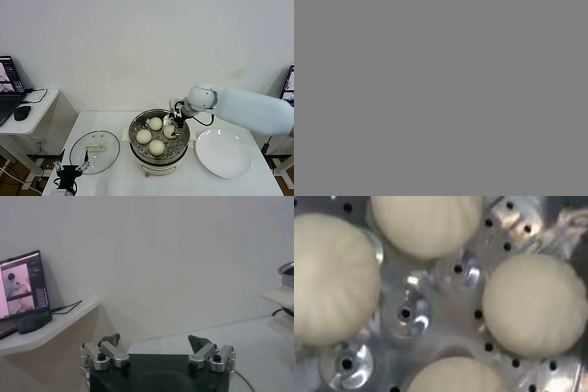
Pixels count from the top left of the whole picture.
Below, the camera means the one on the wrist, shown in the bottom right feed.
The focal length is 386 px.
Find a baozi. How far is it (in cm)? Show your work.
Location: (313, 279)
Edges: (314, 213), (314, 345)
Size in the image = 345 - 213 = 132 px
Actual size: about 7.6 cm
Depth = focal length * actual size / size in the image = 386 * 7.6 / 132 = 22.2 cm
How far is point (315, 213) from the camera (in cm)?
25.6
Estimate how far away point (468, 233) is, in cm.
25.9
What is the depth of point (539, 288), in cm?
25.2
